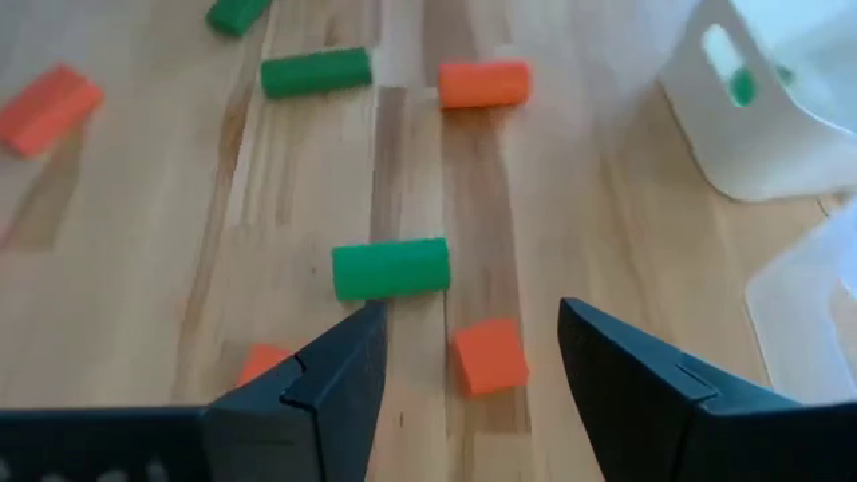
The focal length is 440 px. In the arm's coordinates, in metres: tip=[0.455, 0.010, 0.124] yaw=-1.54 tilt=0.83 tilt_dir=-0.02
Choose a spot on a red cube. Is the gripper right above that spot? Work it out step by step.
Red cube: at (489, 358)
Going straight down, the gripper lands at: (442, 393)
Error right in the image: about 0.020 m
Error up in the image: about 0.012 m
Image right, in the arm's axes = (cos(yaw), sin(yaw)) = (cos(-1.54), sin(-1.54)) = (0.031, -1.000)
Image up, in the arm's axes = (-sin(yaw), cos(yaw)) = (1.000, 0.031)
Move = error right * image right + error up * image up = 0.020 * (0.031, -1.000) + 0.012 * (1.000, 0.031) = (0.013, -0.020) m
New position = tip + move = (0.455, 0.010) + (0.013, -0.020) = (0.468, -0.010) m
Distance to move = sqrt(0.013^2 + (-0.020)^2) = 0.024 m
Lined up (within 0.02 m)? 0.024 >= 0.02, so no
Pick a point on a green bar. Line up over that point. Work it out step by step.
Green bar: at (390, 269)
Going straight down, the gripper lands at: (442, 393)
Error right in the image: about -0.029 m
Error up in the image: about 0.058 m
Image right, in the arm's axes = (cos(yaw), sin(yaw)) = (cos(-1.54), sin(-1.54)) = (0.031, -1.000)
Image up, in the arm's axes = (-sin(yaw), cos(yaw)) = (1.000, 0.031)
Move = error right * image right + error up * image up = -0.029 * (0.031, -1.000) + 0.058 * (1.000, 0.031) = (0.057, 0.031) m
New position = tip + move = (0.455, 0.010) + (0.057, 0.031) = (0.512, 0.041) m
Distance to move = sqrt(0.057^2 + 0.031^2) = 0.065 m
Lined up already (within 0.02 m)? 0.065 >= 0.02, so no
